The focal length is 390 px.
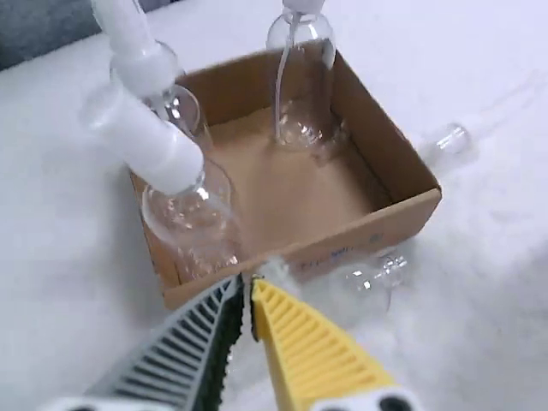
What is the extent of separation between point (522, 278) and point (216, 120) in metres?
0.234

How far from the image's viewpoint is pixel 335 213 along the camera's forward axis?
0.255m

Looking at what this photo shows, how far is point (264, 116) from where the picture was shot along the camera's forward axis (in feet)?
0.998

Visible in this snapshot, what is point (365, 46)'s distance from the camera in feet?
1.124

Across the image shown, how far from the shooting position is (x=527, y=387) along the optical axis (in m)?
0.198

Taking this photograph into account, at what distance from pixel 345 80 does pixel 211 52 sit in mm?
150

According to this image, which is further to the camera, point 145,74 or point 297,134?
point 297,134

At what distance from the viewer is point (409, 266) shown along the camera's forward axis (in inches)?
9.30

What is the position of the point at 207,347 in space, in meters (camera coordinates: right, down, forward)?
(-0.016, 0.034, 0.092)

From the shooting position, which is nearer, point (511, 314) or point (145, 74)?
point (145, 74)

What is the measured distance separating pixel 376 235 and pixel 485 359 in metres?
0.086

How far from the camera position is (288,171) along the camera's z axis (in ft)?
0.905

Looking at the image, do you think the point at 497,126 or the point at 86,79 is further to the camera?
the point at 86,79

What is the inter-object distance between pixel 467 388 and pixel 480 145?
0.165 m

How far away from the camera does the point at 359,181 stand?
0.266m

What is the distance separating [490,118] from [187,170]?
0.821 feet

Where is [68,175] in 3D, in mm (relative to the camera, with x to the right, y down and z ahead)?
(-159, -23, 298)

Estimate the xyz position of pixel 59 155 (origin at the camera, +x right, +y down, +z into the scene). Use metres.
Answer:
(-0.172, -0.040, 0.309)

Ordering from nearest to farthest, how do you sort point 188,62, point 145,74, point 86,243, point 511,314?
1. point 145,74
2. point 511,314
3. point 86,243
4. point 188,62

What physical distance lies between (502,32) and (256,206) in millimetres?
268

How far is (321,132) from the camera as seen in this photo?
11.33 inches

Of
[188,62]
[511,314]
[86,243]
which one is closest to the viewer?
[511,314]

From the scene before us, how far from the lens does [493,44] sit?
12.95 inches
